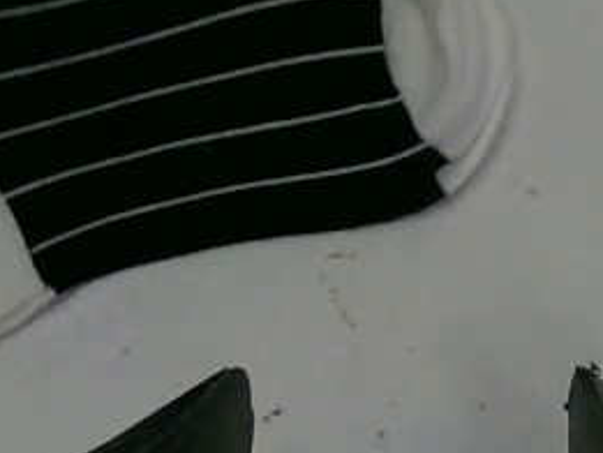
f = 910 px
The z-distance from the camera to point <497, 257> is 270 mm.
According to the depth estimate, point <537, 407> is 270 mm from the camera.
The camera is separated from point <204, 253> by 275 mm.
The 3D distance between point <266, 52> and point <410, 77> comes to 42 mm.
